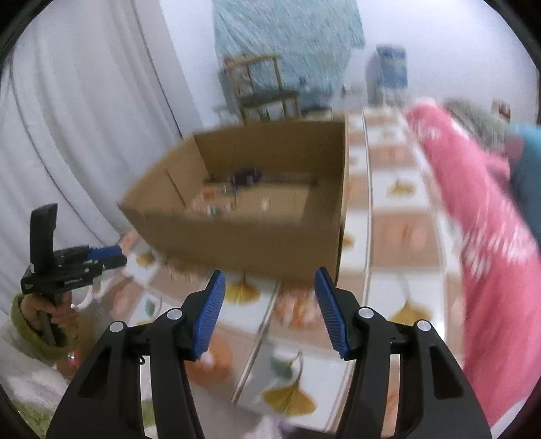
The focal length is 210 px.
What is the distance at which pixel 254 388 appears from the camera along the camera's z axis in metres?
0.155

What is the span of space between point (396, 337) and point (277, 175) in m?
0.350

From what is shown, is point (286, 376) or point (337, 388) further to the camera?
point (286, 376)

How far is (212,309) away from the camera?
0.090 m

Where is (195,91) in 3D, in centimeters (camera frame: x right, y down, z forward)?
(-58.9, -108.3, 137.6)

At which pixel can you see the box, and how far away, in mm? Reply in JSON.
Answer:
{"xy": [243, 232], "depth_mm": 171}

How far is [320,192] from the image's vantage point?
12.76 inches

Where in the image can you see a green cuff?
(24, 324)

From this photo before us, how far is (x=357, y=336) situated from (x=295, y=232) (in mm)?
94

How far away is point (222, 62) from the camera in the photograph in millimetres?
1517

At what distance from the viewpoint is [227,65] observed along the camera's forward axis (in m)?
1.368

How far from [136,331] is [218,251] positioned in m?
0.151

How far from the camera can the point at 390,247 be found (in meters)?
0.221

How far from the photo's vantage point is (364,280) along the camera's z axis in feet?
0.685

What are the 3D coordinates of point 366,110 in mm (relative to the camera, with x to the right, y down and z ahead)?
(300, -344, 515)

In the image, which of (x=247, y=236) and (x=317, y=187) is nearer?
(x=247, y=236)

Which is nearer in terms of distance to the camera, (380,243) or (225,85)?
(380,243)

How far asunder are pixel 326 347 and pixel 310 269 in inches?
3.26

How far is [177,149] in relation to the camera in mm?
344
